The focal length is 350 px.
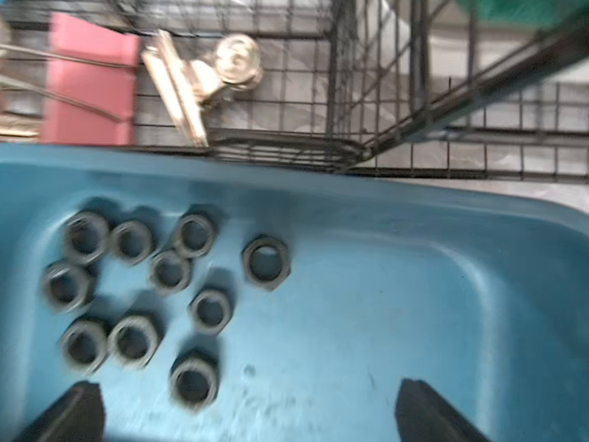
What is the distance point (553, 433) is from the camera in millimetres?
155

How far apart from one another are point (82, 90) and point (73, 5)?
52 millimetres

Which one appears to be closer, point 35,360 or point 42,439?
point 42,439

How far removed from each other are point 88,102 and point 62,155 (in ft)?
0.19

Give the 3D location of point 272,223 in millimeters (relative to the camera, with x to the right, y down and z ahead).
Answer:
(-12, 1, 168)

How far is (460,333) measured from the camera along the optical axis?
0.592ft

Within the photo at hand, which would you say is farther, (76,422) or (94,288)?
(94,288)

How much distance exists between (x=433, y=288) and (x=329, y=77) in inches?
4.15

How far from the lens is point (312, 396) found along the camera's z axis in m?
0.17

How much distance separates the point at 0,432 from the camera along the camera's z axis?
153 mm

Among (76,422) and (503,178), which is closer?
(76,422)

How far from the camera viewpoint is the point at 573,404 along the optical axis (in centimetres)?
14.7

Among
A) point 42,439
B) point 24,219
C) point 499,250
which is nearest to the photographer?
point 42,439

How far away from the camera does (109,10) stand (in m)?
0.15

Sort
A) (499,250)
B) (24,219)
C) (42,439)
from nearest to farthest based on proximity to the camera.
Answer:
(42,439)
(24,219)
(499,250)

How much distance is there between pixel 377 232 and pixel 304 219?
35 millimetres

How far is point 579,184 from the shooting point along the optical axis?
0.17 m

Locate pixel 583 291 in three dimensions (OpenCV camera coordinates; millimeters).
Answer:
(98, 22, 137)

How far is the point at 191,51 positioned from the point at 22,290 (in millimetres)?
130

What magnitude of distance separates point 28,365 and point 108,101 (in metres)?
0.12

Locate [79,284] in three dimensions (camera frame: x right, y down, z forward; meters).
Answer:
(-0.095, 0.026, 0.148)

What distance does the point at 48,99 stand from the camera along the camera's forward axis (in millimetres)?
130

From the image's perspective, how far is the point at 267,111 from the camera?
0.17 metres
